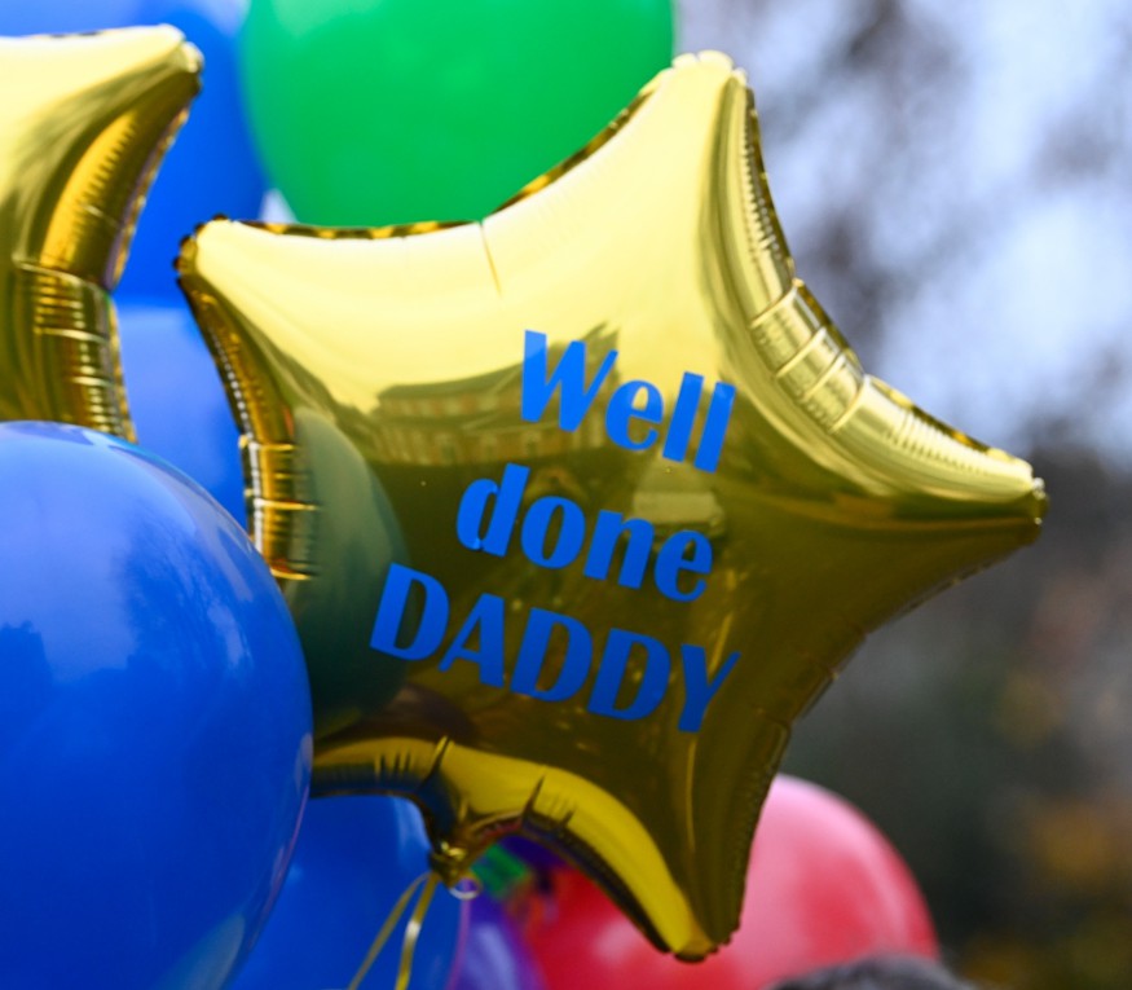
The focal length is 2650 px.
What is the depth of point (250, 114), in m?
1.550
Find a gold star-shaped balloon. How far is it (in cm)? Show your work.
Position in the image: (587, 501)
Endpoints: (452, 229), (736, 915)
Apparent span = sqrt((736 - 452)^2 + (915 - 229)^2) = 742 px
Real span: about 37.3 cm
Distance from the camera = focal length * real span / apparent span = 2650 * 37.3 / 742 = 133.2 cm
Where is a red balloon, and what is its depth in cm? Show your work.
Position in the image: (780, 909)
Endpoints: (536, 955), (908, 874)
Apparent span = sqrt((908 - 536)^2 + (955 - 874)^2) = 381 px
Real span: about 24.9 cm
Distance from the camera = focal length * real span / apparent span = 2650 * 24.9 / 381 = 173.2 cm
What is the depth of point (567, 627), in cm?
132.0
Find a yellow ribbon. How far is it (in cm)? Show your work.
Position in the image: (409, 931)
Endpoints: (357, 989), (432, 874)
Apparent span = sqrt((432 - 357)^2 + (989 - 874)^2) = 137 px
Real span: about 7.4 cm
Distance from the camera = focal length * real span / apparent span = 2650 * 7.4 / 137 = 143.1 cm
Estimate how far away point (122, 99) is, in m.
1.315
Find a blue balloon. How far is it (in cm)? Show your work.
Position in the image: (180, 399)
Endpoints: (136, 303), (242, 523)
Apparent span = sqrt((242 - 136)^2 + (523 - 303)^2) = 244 px
Real span: about 13.2 cm
Distance from the camera = focal length * real span / apparent span = 2650 * 13.2 / 244 = 143.4 cm
